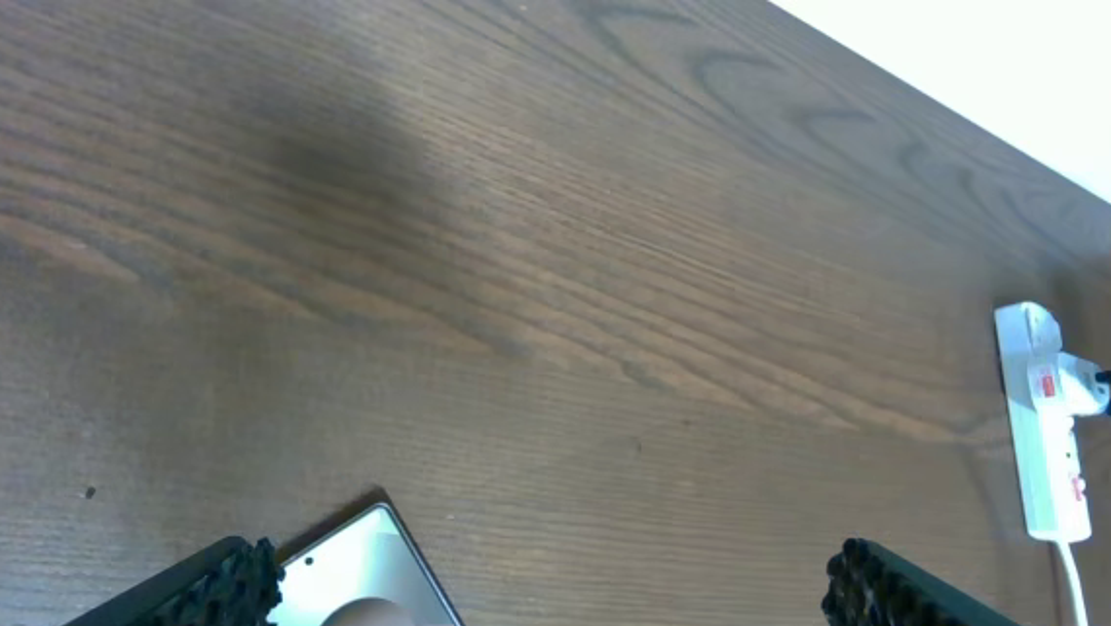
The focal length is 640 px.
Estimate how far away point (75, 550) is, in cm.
23.2
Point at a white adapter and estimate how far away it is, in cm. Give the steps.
Position in the image: (1057, 391)
Edges: (1045, 311), (1079, 540)
Size in the image = sqrt((1079 - 1045)**2 + (540 - 311)**2) = 232 px
True size ~ 19.8 cm
Distance from the camera = focal length * true size / size in the image = 640 * 19.8 / 232 = 54.6 cm
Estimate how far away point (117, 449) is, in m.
0.24
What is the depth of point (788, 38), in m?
0.52
